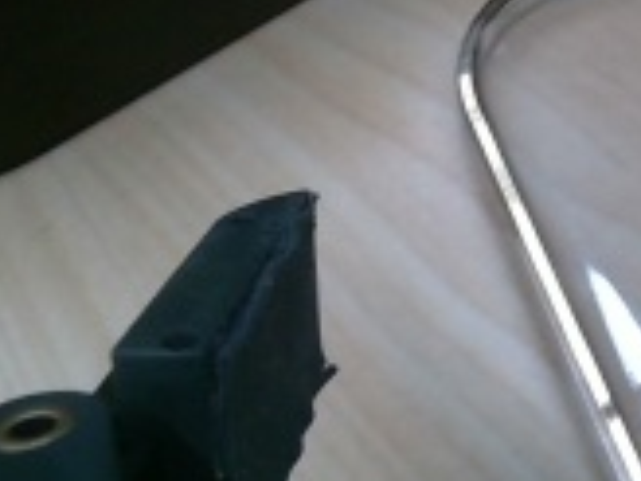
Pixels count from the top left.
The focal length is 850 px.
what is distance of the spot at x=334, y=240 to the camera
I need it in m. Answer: ~0.168 m
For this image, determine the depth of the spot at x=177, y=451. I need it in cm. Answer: ~6.8 cm
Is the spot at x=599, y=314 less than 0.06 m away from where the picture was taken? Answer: no
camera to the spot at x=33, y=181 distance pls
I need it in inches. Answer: ~7.6 in
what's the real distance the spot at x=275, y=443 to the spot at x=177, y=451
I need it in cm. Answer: ~1.4 cm
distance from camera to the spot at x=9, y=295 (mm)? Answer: ~177 mm
